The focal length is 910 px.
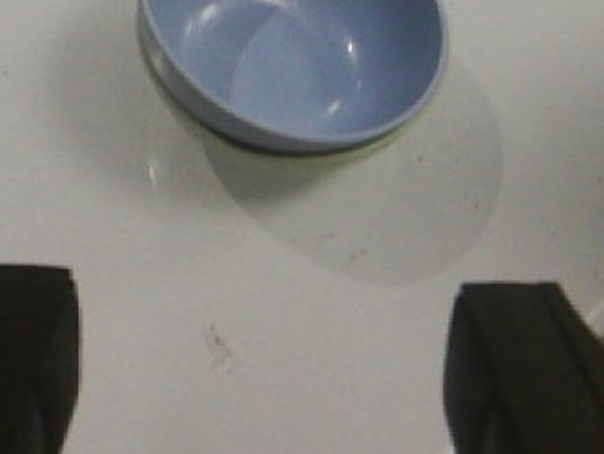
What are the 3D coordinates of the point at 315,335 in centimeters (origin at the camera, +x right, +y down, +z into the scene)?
(0.5, 4.5, 39.3)

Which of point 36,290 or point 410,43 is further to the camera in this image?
point 410,43

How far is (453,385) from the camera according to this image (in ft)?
0.375

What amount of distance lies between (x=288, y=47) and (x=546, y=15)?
14.2 cm

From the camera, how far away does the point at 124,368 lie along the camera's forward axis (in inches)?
14.93

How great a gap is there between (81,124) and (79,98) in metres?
0.014

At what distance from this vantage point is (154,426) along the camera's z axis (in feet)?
1.222

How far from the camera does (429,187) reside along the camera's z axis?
1.398ft

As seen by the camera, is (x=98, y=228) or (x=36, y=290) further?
(x=98, y=228)

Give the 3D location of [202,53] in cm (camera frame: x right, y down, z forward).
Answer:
(-4.5, -7.8, 40.5)

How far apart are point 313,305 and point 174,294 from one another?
5.9cm

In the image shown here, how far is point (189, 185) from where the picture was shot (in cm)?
41.3

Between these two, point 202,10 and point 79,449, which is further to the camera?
point 202,10

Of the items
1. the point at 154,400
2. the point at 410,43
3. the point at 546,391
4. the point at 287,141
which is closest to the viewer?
the point at 546,391

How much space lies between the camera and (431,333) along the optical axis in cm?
40.0

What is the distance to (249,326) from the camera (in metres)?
0.392

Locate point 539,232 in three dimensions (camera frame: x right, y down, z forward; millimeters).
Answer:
(108, 2, 423)

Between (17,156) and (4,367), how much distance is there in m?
0.332

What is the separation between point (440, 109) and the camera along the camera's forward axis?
443mm

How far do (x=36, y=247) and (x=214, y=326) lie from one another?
0.274 ft

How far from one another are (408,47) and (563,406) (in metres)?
0.325

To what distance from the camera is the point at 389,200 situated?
0.421 meters

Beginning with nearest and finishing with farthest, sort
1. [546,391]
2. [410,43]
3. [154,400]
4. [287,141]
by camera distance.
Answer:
[546,391]
[287,141]
[154,400]
[410,43]
